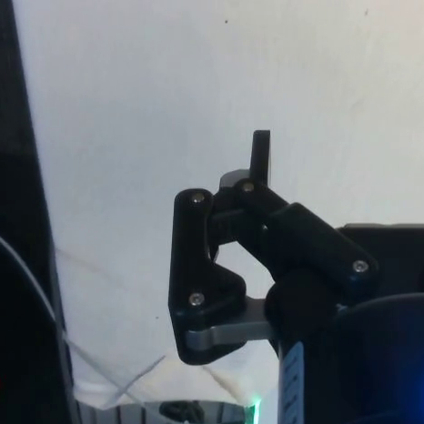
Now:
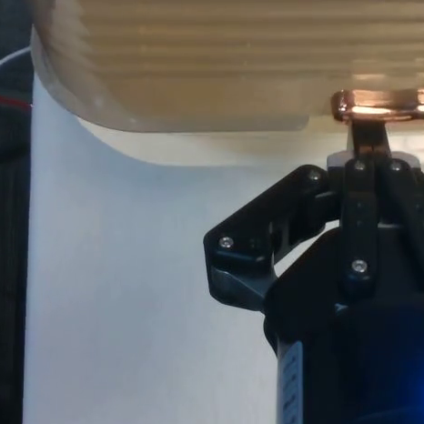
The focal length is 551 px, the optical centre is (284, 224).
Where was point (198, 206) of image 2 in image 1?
out of view
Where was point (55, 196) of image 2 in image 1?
out of view
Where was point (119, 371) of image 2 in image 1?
[124, 125]
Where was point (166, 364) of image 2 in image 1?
[169, 118]
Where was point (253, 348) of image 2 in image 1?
[255, 103]
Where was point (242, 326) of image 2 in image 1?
[243, 79]
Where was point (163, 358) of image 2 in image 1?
[166, 112]
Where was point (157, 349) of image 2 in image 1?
[159, 104]
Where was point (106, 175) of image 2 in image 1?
out of view
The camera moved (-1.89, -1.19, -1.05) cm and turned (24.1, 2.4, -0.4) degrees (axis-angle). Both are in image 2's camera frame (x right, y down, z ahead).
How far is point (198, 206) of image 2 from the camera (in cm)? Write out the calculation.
In image 1: out of view, so can't triangulate
Depth ≈ 48.9 cm
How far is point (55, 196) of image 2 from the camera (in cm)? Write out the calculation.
In image 1: out of view, so can't triangulate
Depth ≈ 48.9 cm
